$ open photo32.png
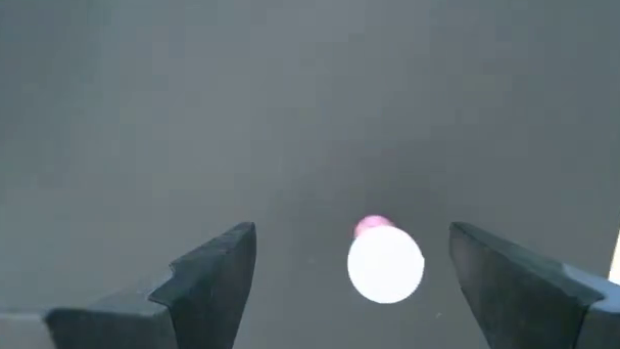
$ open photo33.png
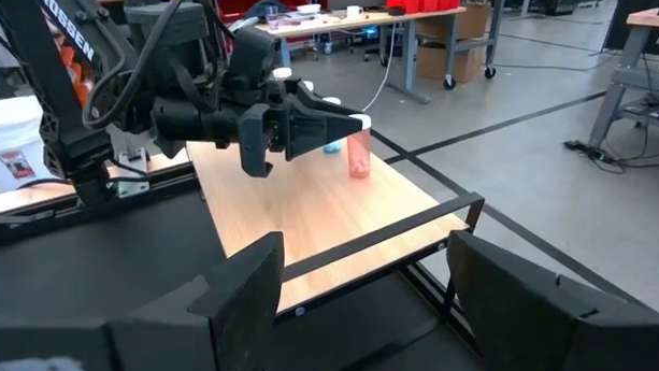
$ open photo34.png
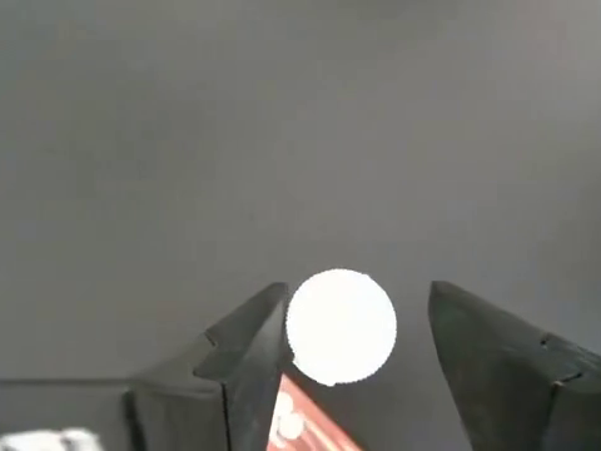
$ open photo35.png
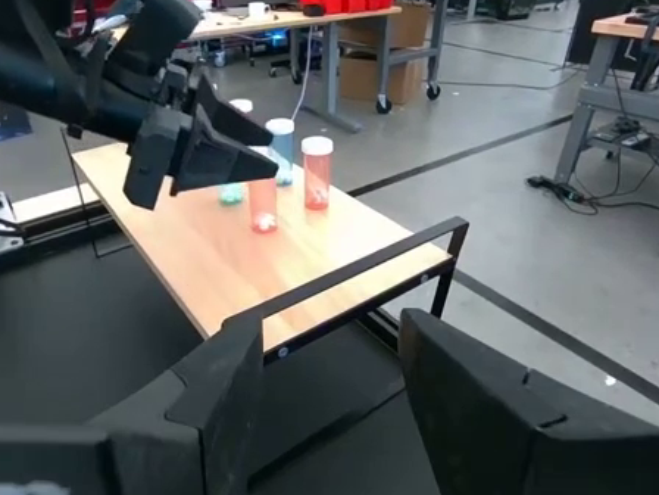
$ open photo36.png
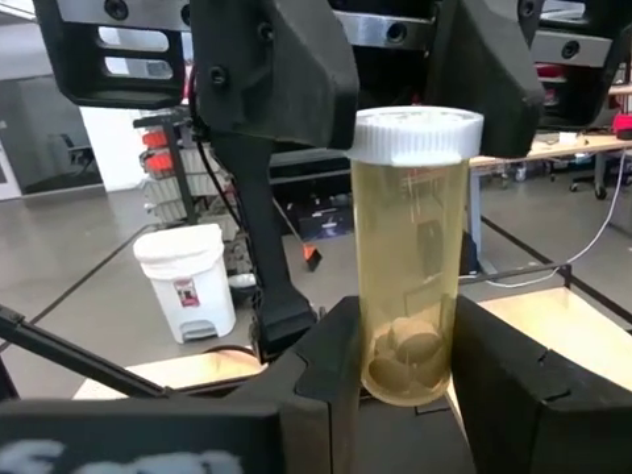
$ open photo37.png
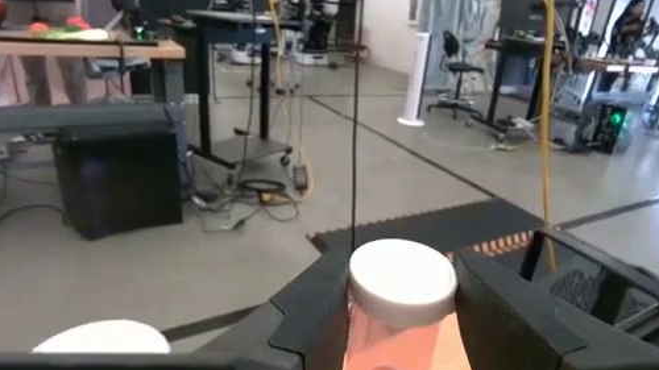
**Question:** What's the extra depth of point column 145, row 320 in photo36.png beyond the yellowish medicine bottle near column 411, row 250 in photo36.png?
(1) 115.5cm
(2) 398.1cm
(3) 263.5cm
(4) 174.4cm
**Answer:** (3)

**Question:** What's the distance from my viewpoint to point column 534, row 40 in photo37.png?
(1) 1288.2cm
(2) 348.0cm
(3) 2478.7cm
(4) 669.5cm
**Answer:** (2)

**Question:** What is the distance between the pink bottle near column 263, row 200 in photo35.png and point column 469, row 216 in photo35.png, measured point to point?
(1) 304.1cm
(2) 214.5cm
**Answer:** (2)

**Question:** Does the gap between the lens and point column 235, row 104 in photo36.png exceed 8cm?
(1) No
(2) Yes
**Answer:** (2)

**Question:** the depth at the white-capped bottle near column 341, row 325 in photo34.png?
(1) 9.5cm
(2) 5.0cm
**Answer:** (1)

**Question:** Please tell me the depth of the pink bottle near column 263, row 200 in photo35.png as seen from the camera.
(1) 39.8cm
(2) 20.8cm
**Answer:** (1)

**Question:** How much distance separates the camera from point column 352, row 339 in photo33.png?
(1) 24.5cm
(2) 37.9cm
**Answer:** (2)

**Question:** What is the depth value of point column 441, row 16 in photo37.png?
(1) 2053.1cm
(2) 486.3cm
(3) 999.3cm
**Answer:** (2)

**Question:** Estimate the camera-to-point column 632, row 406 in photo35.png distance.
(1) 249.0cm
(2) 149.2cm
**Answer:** (2)

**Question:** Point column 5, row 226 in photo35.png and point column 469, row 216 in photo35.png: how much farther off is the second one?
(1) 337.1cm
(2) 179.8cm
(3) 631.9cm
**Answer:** (2)

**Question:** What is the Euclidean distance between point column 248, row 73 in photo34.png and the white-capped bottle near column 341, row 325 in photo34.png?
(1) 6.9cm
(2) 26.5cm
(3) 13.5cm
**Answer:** (3)

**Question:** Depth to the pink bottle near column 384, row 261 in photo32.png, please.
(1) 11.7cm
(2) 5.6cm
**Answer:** (1)

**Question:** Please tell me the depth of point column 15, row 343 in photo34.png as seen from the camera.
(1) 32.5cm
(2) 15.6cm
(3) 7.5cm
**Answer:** (2)

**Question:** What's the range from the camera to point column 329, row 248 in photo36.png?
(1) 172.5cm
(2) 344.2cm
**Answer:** (2)

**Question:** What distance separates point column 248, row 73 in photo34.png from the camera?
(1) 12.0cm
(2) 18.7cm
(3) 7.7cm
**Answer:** (2)

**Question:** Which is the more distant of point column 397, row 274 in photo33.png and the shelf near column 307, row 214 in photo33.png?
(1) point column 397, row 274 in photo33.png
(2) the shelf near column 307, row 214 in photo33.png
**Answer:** (1)

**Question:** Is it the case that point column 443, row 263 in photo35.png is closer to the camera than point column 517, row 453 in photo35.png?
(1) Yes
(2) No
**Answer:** (2)

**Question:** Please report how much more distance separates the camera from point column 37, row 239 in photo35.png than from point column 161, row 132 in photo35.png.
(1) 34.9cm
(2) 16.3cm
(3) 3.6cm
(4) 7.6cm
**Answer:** (1)

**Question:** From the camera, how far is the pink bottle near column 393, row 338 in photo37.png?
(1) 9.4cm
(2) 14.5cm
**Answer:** (1)

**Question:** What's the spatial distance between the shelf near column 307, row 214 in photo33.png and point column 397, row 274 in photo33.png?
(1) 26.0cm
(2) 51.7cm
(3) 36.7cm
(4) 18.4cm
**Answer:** (4)

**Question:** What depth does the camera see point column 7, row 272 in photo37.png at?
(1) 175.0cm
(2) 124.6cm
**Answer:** (1)

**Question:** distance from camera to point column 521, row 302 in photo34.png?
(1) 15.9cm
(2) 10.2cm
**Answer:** (1)

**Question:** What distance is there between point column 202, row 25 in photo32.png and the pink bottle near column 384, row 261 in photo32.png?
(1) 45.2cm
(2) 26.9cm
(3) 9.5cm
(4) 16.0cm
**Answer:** (4)

